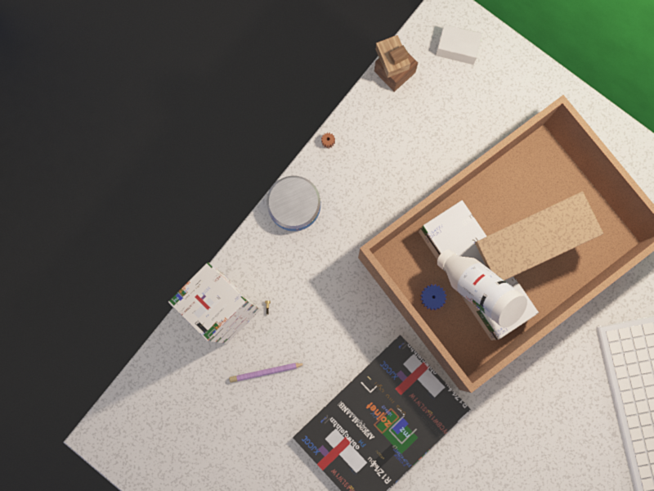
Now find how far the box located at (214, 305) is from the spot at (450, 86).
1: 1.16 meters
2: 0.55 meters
2
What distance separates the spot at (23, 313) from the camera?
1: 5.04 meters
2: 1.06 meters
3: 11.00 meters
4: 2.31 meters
4
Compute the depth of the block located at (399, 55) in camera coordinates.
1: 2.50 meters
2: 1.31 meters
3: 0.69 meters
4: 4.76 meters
2
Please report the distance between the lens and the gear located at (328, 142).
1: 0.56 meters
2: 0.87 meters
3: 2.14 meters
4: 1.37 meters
4
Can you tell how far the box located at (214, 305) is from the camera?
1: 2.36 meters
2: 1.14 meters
2
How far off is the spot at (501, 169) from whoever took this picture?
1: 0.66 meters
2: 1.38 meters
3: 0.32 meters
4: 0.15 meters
2
